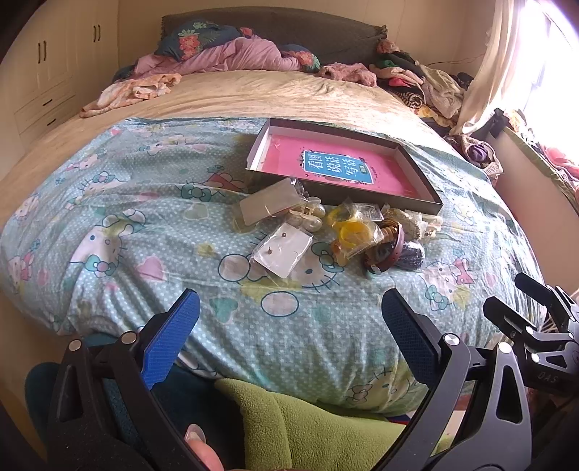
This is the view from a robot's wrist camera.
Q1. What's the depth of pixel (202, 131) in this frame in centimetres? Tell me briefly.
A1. Somewhere near 42.5 centimetres.

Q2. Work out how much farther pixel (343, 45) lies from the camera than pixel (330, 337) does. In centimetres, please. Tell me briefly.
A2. I'd say 123.6 centimetres.

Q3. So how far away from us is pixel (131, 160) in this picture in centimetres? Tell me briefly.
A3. 32.2 centimetres from the camera.

